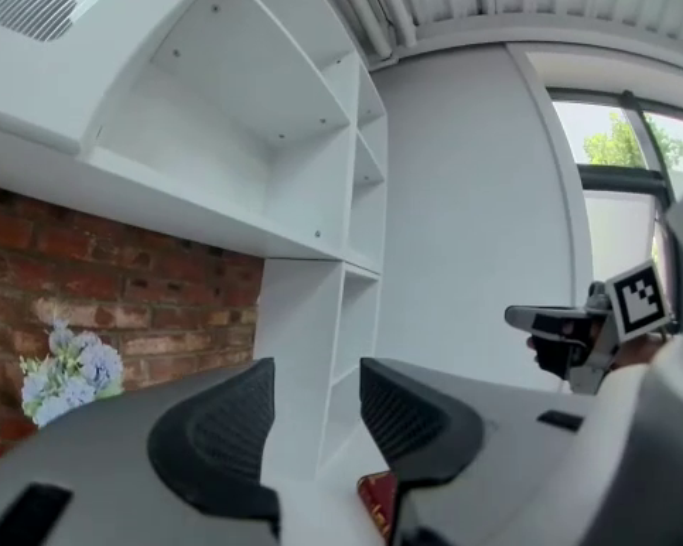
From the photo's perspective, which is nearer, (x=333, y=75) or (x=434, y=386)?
(x=434, y=386)

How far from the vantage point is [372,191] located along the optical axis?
0.71 m

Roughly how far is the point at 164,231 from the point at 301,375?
15.91 inches

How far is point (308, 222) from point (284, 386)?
382 millimetres

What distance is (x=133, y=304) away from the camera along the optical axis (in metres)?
0.31

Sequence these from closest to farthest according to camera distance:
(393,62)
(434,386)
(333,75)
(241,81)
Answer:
1. (434,386)
2. (241,81)
3. (333,75)
4. (393,62)

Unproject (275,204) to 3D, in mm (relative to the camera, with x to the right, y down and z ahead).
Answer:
(-168, -175, 509)

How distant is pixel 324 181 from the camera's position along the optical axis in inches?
17.68

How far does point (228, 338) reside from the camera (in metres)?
0.53

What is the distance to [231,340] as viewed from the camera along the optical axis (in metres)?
0.54

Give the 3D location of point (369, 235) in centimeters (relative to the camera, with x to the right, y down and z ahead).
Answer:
(9.4, -12.3, 69.7)

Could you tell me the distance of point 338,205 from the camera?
0.43m

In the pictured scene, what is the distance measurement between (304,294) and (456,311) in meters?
0.69

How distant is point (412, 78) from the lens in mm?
1032

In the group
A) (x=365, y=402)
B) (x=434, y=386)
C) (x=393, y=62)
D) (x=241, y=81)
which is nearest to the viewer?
(x=434, y=386)

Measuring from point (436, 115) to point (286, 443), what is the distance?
4.977 ft

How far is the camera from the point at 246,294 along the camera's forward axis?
1.907 ft

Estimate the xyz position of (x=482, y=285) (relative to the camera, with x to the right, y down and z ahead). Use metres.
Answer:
(0.582, 0.056, 0.812)

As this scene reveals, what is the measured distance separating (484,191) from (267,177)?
35.62 inches

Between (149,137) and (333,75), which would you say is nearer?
(149,137)

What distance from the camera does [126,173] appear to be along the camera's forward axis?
100 mm

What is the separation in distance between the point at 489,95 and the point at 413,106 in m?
0.44
